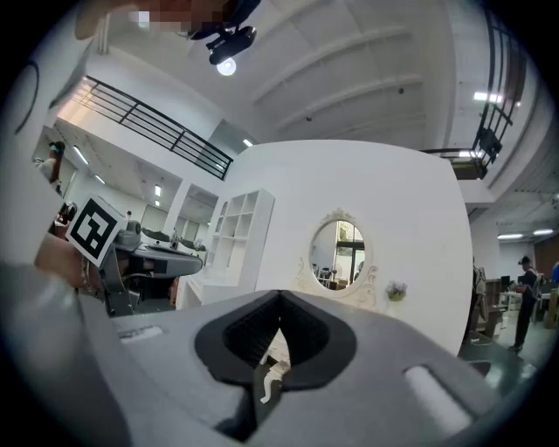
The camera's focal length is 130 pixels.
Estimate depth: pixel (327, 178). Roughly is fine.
1.3 metres
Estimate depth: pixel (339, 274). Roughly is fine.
1.0 metres
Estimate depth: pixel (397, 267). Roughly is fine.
0.7 metres
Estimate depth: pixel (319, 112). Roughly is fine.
3.9 metres
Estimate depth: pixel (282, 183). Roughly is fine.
1.8 metres
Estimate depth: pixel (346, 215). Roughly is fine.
1.0 metres
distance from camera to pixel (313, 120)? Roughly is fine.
4.2 metres
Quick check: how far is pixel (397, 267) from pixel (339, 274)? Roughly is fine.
0.4 metres
